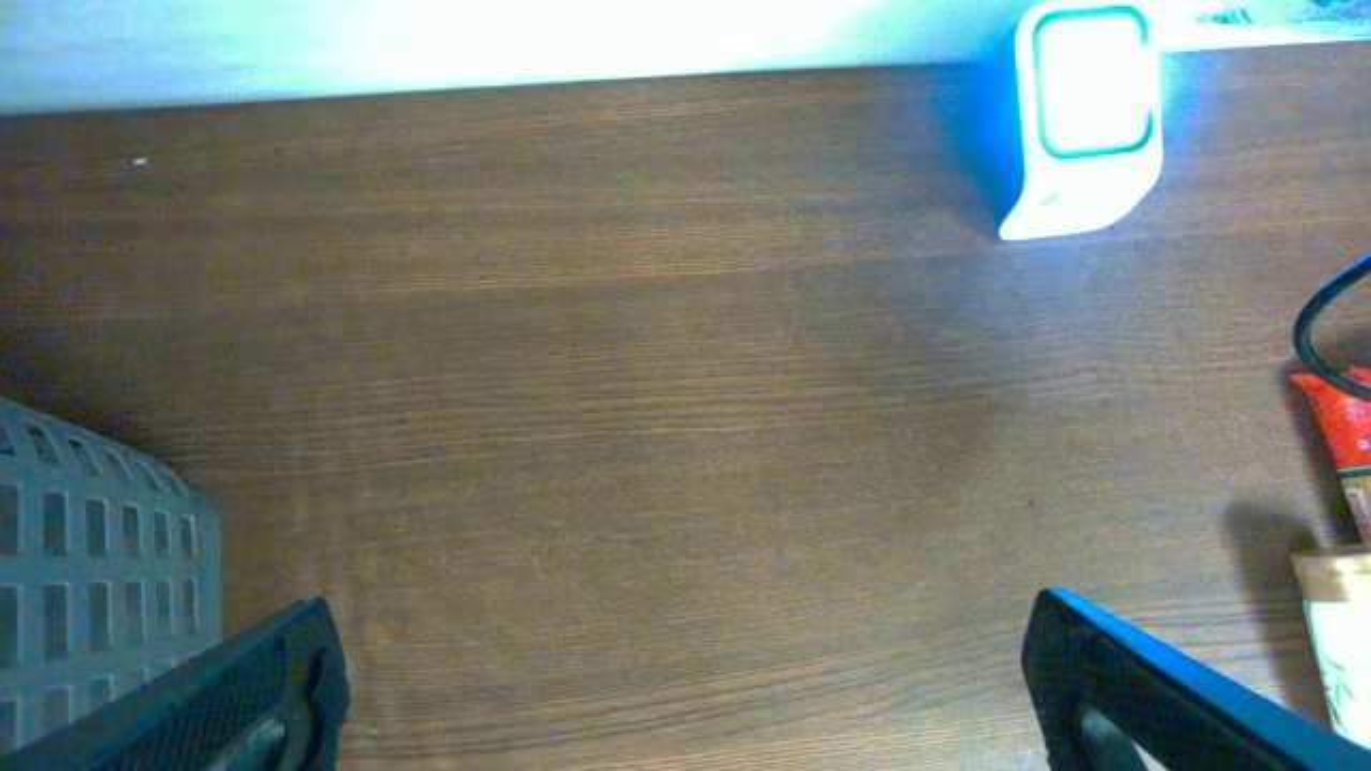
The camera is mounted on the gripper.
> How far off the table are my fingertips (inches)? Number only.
12.6
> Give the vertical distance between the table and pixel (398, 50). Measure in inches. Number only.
1.2
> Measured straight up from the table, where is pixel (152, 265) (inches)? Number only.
0.0
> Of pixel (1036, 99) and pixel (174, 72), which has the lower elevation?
pixel (174, 72)
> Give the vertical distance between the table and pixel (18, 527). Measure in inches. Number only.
6.2
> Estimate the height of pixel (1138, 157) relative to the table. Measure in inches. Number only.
2.6
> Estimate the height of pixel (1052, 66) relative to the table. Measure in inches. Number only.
3.2
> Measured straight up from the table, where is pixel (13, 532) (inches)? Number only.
6.3
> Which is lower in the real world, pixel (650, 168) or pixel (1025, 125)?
pixel (650, 168)
